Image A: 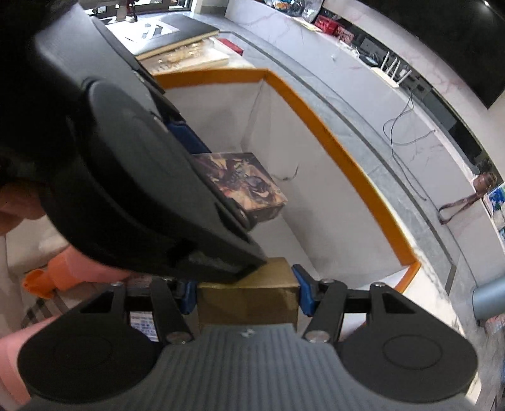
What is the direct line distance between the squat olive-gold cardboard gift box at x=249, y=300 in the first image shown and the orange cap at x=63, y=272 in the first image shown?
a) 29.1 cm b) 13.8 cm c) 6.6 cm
b) 13.8 cm

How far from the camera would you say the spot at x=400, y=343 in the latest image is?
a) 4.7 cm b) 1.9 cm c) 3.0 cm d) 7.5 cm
a) 4.7 cm

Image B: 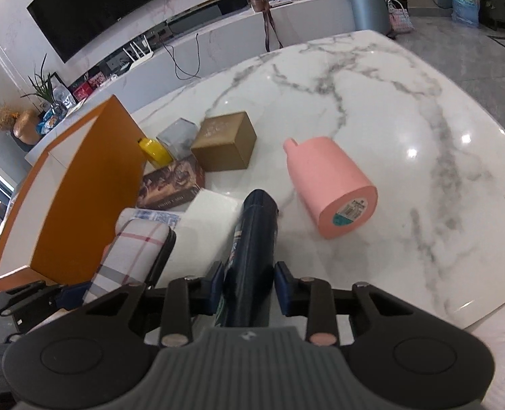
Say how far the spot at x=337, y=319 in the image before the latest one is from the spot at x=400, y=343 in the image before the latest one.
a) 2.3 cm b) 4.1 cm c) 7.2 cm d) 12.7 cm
a) 2.3 cm

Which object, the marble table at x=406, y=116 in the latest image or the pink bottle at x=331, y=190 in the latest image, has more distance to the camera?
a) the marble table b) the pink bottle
a) the marble table

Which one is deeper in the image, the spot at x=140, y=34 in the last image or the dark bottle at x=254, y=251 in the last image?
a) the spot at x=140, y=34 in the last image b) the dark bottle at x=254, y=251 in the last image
a) the spot at x=140, y=34 in the last image

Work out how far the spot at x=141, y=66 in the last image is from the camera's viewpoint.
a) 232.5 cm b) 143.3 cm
b) 143.3 cm

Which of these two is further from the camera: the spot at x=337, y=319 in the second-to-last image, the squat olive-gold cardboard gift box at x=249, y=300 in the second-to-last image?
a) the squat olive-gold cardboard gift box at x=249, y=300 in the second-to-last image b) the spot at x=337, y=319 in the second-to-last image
a) the squat olive-gold cardboard gift box at x=249, y=300 in the second-to-last image

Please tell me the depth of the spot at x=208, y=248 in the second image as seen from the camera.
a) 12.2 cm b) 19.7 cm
b) 19.7 cm

